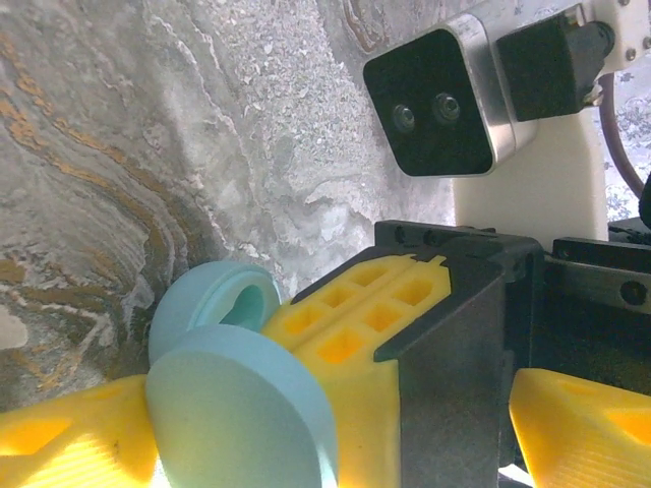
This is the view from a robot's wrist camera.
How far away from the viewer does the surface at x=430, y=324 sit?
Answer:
roughly 3.3in
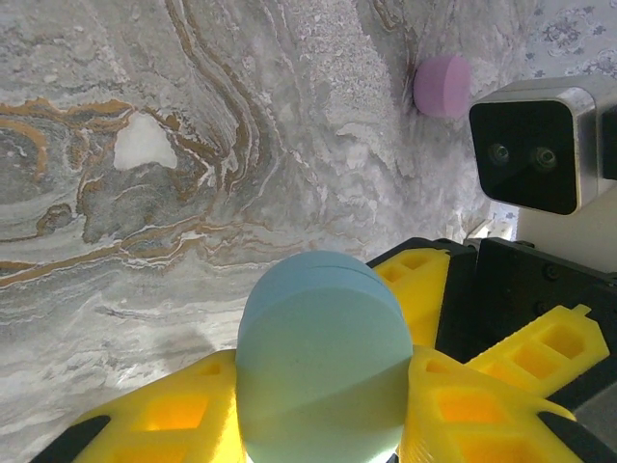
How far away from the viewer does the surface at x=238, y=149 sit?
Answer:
roughly 5.9in
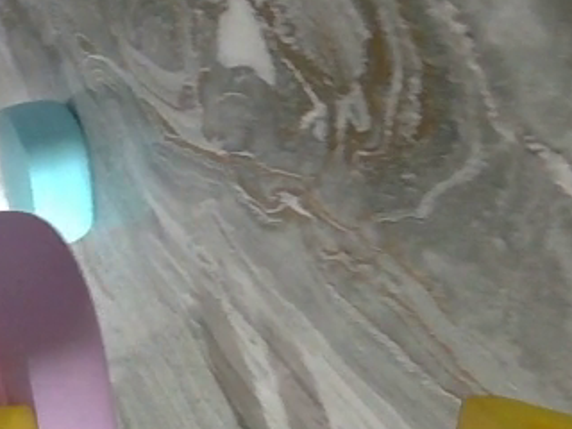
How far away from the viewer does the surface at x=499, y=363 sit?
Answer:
roughly 4.7in
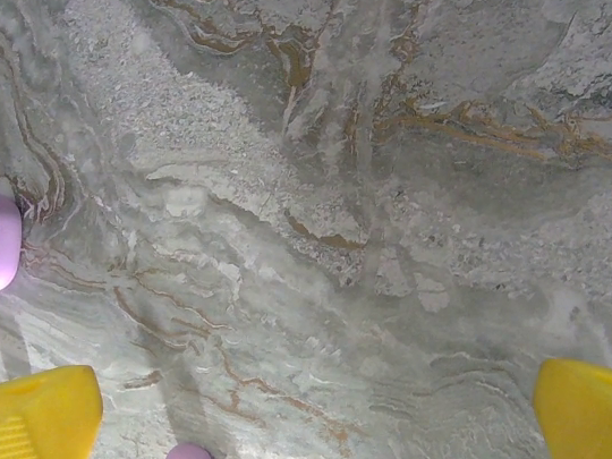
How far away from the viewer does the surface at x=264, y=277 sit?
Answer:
roughly 8.0in
